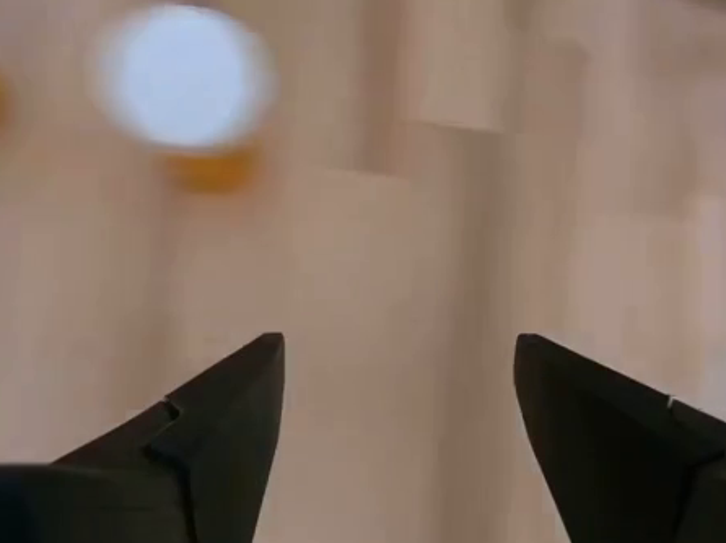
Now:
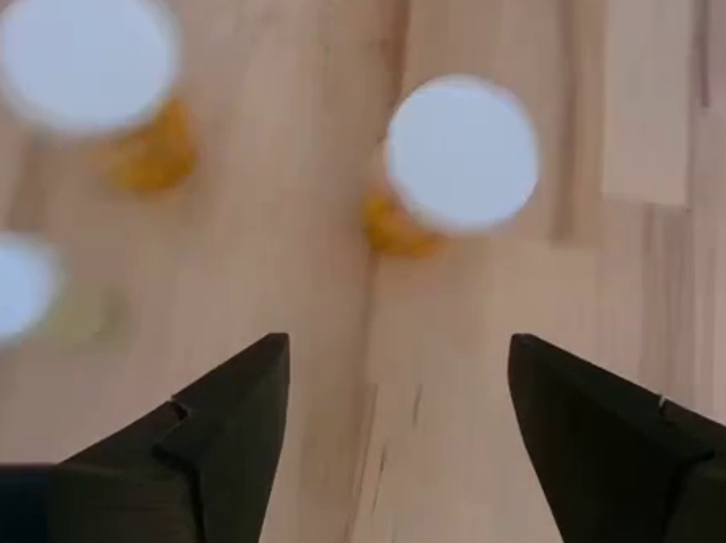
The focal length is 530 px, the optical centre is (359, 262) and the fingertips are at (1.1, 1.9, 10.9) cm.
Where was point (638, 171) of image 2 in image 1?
[452, 98]
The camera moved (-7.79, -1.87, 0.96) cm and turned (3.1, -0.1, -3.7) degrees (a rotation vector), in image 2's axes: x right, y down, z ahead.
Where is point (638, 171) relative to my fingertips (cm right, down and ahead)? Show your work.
Same point in image 1: (452, 98)
Lens distortion: small
With the camera's turn undone = (452, 98) rotated by (-3.1, 0.1, 3.7) degrees = (461, 135)
Parallax in x = 461 - 638 = -177 px
Pixels from centre = 461 - 359 = 102 px
Depth = (focal length * move right - pixels from centre * move ahead) / parallax = (530 * (-7.79) - 102 * 0.96) / (-177) = (-4128.7 - 97.92) / (-177) = -4226.62 / (-177) = 23.9 cm
Right of the camera: about 12.7 cm
Down from the camera: about -4.2 cm
Offset = (right, down, depth) - fingertips = (12.7, -4.2, 23.9) - (1.1, 1.9, 10.9) = (11.6, -6.1, 13.0) cm
Between the fingers? no
